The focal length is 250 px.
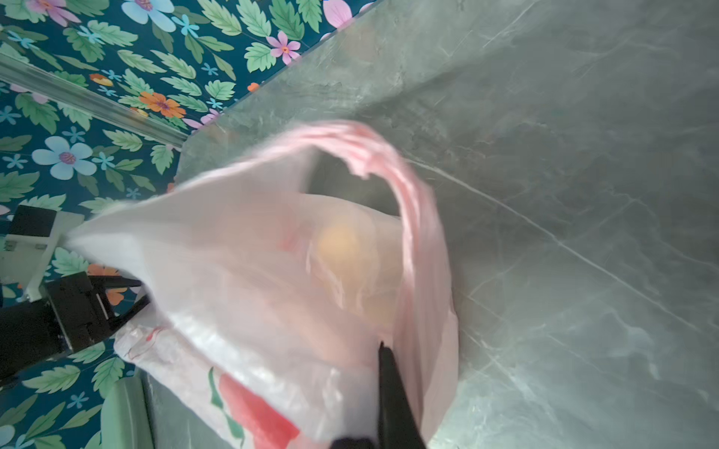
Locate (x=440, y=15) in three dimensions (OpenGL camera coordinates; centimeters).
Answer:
(7.3, 21.6, -28.7)

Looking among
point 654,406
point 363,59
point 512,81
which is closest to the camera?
point 654,406

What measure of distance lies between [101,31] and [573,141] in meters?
0.718

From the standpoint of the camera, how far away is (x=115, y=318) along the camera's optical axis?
0.889 feet

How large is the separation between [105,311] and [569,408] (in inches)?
16.79

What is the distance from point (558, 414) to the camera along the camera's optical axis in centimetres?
16.2

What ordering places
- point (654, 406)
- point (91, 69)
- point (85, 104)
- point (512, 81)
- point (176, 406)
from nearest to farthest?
point (654, 406)
point (512, 81)
point (176, 406)
point (91, 69)
point (85, 104)

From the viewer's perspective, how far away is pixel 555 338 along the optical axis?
171 millimetres

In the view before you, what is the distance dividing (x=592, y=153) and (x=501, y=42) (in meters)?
0.132

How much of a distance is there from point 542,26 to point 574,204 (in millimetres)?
155

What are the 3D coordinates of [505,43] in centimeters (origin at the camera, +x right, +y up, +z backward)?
(12.2, 15.4, -23.7)

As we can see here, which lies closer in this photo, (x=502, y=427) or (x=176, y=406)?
(x=502, y=427)

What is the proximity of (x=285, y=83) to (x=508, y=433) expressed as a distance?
20.35 inches

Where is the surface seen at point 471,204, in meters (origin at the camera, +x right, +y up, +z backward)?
(0.084, 0.010, -0.221)

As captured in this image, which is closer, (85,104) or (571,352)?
(571,352)

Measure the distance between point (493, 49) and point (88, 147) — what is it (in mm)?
851

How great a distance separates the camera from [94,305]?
0.259 metres

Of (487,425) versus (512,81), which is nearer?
(487,425)

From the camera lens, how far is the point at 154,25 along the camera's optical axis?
42.6cm

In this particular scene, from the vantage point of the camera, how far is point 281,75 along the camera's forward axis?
0.458 meters

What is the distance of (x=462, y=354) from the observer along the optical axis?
7.87 inches

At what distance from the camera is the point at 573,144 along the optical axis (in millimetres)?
189

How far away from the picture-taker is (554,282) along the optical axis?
0.178 metres
